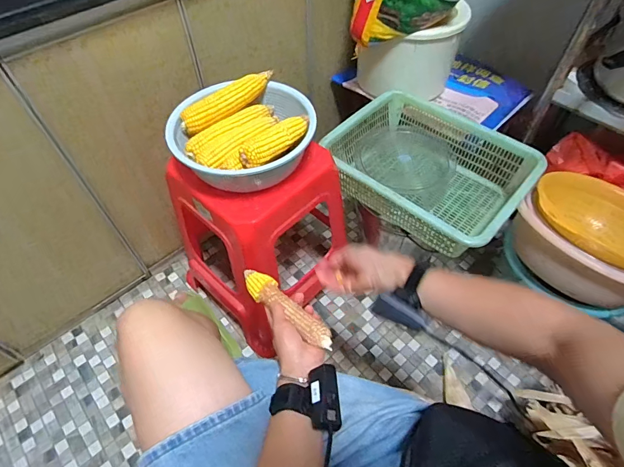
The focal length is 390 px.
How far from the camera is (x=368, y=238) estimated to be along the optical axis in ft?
3.73

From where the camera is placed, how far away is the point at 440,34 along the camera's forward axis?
0.96m

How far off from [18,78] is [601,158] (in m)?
1.27

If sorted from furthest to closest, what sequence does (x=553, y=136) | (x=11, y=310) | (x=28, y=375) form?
(x=553, y=136) → (x=28, y=375) → (x=11, y=310)

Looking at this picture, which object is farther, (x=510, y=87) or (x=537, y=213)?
(x=510, y=87)

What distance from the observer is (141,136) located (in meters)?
0.92

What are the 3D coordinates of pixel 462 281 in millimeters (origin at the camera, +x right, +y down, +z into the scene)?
(182, 59, 471)

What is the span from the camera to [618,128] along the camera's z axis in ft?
2.97

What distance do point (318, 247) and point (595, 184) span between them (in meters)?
0.77

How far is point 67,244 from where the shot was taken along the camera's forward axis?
958 mm

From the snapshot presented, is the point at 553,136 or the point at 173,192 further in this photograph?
the point at 553,136

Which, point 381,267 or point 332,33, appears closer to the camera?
point 381,267

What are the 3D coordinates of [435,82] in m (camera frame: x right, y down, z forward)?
(0.360, -0.437, 1.130)

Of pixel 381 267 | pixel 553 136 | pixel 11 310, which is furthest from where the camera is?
pixel 553 136

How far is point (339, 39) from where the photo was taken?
1145mm

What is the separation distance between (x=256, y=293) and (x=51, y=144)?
530mm

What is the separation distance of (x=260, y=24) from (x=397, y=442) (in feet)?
3.05

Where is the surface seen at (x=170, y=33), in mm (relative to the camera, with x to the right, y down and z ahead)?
(-295, -417, 809)

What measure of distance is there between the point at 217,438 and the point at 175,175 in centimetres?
56.5

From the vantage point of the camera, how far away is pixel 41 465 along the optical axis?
0.93 meters

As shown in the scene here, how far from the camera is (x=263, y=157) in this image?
691mm

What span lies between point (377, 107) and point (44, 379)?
1158 millimetres

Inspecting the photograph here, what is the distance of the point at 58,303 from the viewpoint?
1.05m
